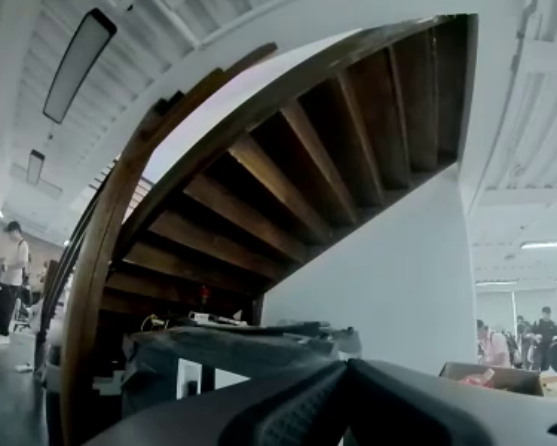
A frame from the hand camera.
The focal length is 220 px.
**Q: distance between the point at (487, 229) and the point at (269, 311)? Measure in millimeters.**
3486

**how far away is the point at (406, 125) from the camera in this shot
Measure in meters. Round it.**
1.39

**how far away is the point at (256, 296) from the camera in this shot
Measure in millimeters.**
2249

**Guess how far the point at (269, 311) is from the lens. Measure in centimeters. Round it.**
213

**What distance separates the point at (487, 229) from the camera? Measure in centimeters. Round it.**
255

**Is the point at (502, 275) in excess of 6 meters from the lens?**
no

